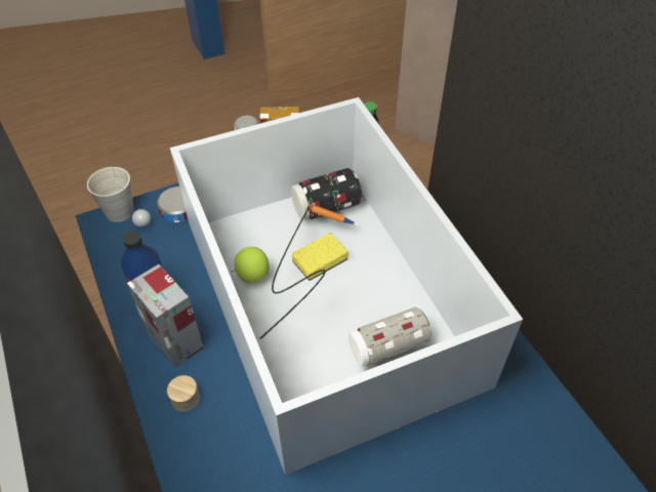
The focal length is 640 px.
The cylinder at (183, 393) sits 1.10 meters from the camera.
distance from the cylinder at (183, 393) to the point at (251, 260) is roughly 0.28 meters
The estimated depth of the cup at (109, 185) from the camera is 1.41 meters.
The point at (466, 29) and the cup at (109, 185) are 0.89 meters apart.
The distance between the lens and the point at (124, 201) is 1.37 meters.
The camera is separated from the sponge at (320, 255) by 1.31 meters.
The depth of the box at (166, 315) is 1.07 meters.
